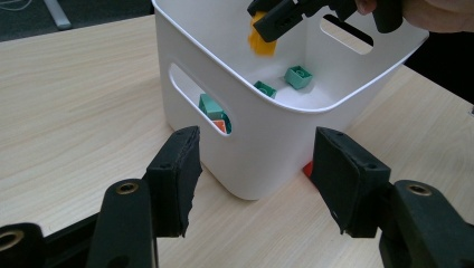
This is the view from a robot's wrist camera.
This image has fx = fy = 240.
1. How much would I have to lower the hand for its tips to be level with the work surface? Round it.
15 cm
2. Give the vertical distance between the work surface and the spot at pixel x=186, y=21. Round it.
12 cm
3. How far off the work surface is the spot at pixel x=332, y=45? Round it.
8 cm
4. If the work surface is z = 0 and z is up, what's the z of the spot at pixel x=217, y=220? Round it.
0 cm
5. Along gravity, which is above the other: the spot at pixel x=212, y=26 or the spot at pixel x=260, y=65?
The spot at pixel x=212, y=26
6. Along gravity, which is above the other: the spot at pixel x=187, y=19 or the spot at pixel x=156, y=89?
The spot at pixel x=187, y=19
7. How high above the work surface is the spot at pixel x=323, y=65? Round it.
5 cm
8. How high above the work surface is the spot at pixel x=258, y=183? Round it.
5 cm
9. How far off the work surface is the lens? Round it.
24 cm
